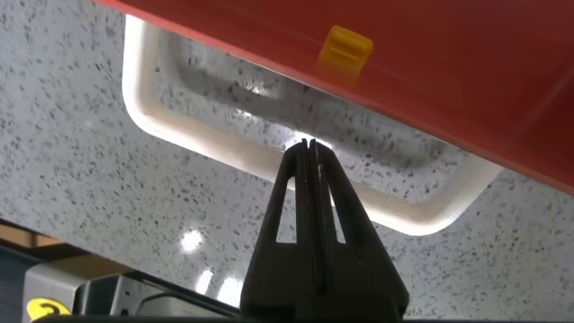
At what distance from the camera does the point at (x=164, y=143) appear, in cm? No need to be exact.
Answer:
17 cm
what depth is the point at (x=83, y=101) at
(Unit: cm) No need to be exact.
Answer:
17 cm
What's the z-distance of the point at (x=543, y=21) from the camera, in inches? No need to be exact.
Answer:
5 in
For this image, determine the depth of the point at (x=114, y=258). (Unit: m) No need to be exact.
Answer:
0.23 m
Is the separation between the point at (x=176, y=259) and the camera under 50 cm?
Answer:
yes
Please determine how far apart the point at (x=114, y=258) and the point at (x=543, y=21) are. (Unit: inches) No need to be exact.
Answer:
12 in
